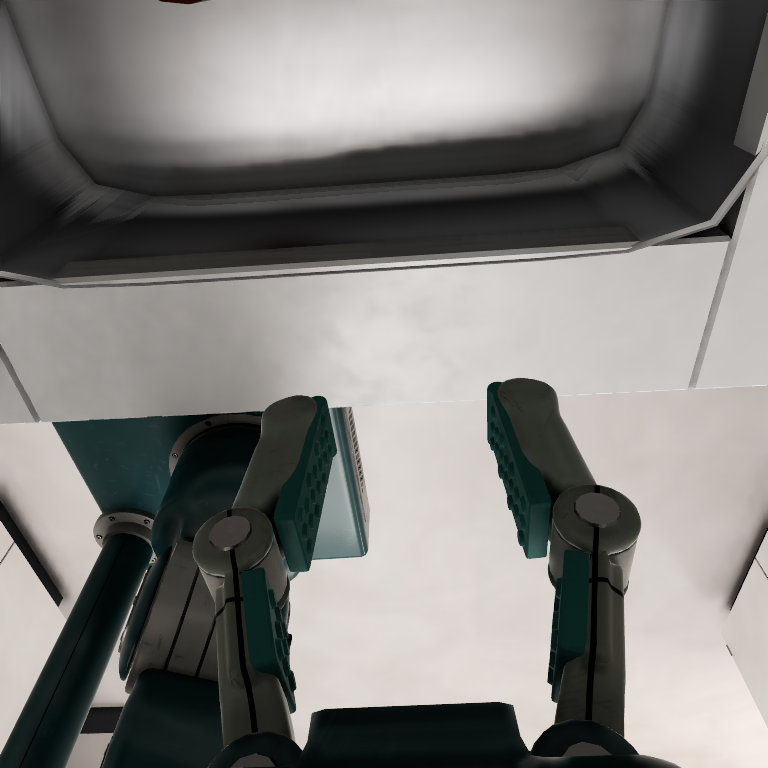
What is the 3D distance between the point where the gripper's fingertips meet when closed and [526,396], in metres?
0.025

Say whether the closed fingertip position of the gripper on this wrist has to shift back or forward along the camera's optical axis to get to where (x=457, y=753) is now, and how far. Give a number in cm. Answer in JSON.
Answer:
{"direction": "back", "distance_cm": 6.3}

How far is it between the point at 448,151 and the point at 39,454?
1.659 meters

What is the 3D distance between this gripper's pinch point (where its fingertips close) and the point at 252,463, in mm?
31

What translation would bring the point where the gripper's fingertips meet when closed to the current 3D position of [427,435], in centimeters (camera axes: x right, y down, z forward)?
(11.9, 13.5, 156.1)

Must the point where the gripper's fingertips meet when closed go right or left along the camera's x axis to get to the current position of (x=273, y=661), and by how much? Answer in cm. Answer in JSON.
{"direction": "left", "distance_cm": 2.0}

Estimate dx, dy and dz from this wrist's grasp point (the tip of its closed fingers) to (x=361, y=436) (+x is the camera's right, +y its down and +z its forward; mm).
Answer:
(-70, 138, 1565)

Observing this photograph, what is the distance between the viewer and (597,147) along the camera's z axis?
1.804ft

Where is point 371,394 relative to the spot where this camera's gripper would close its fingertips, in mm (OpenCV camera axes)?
(-15, -4, 357)

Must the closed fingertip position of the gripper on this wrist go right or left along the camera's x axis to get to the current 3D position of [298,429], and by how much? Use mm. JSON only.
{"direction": "left", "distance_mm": 22}

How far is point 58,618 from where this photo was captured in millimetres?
1985

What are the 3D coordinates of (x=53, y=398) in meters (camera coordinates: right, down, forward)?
(-0.272, 0.012, 0.483)

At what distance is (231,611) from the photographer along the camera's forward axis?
0.083 metres

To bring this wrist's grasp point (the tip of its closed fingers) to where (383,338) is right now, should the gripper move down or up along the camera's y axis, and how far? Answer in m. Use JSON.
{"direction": "up", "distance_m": 0.047}

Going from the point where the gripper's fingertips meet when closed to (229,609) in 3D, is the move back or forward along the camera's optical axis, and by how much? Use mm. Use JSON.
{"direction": "back", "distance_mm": 36}

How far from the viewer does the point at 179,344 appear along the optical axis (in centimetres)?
45.1

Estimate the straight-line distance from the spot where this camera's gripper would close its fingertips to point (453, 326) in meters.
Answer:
0.328

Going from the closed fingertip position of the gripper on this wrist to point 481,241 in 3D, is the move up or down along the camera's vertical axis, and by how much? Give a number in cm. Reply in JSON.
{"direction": "up", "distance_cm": 11.5}

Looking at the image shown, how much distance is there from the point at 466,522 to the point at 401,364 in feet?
5.005

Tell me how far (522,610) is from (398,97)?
203.3 centimetres
